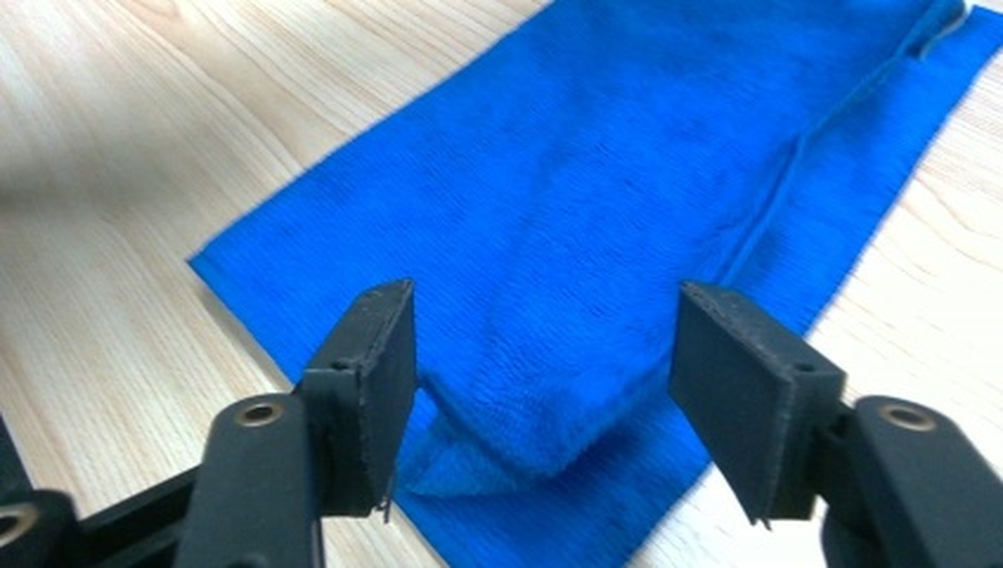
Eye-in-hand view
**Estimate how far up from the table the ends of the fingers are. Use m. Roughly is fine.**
0.04

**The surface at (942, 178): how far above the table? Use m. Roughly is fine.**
0.00

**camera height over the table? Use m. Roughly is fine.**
0.14

